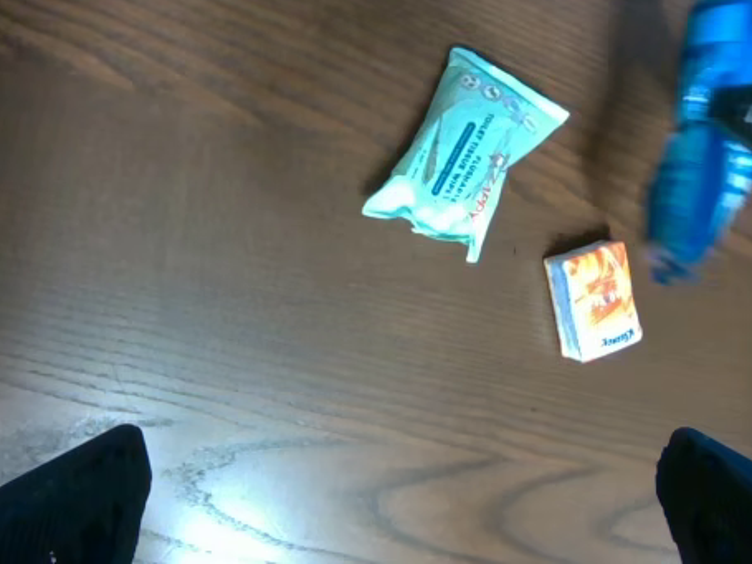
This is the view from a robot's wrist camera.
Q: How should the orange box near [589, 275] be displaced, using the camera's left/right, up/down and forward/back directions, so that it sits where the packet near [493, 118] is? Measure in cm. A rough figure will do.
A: Left by 7 centimetres, up by 10 centimetres, back by 4 centimetres.
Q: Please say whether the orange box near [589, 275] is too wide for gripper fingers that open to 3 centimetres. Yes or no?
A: Yes.
